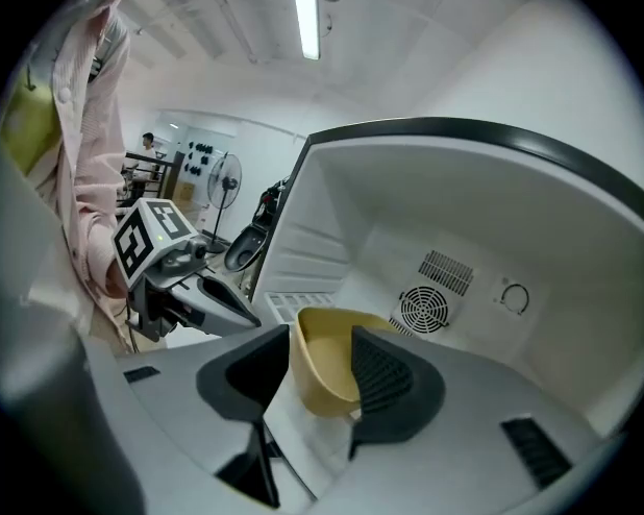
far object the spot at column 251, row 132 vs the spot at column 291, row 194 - The spot at column 251, row 132.
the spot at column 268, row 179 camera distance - 2206 mm.
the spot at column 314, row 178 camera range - 208 mm.
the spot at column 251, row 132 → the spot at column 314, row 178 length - 2858 mm.
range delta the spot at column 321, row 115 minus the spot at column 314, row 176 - 1728 mm.
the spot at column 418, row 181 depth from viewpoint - 138 mm.
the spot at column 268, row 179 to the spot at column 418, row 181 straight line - 2532 mm.
